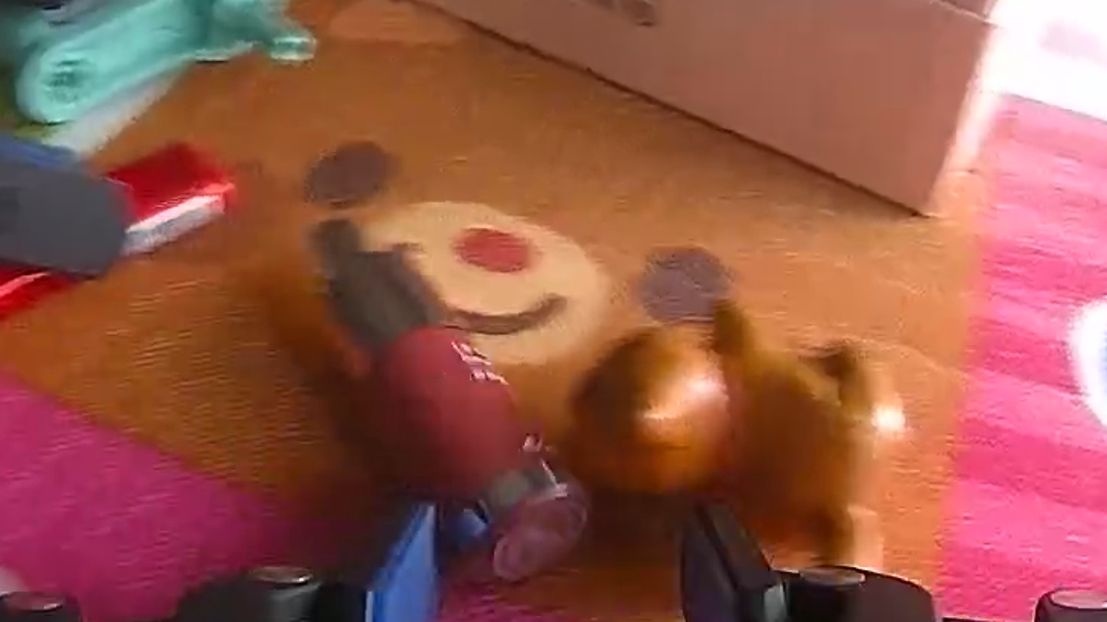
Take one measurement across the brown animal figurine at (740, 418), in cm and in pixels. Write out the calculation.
Real size ≈ 4.5 cm
Edge pixels: (589, 373), (876, 460)
Apparent size = √((876 - 589)² + (460 - 373)²) = 300 px
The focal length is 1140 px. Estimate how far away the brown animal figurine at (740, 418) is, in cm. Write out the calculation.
Depth = focal length × real size / apparent size = 1140 × 4.5 / 300 = 17.1 cm
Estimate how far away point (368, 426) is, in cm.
18.9
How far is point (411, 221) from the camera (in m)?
0.23
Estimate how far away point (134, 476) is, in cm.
17.5
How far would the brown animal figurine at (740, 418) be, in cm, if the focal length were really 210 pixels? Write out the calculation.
Depth = focal length × real size / apparent size = 210 × 4.5 / 300 = 3.1 cm
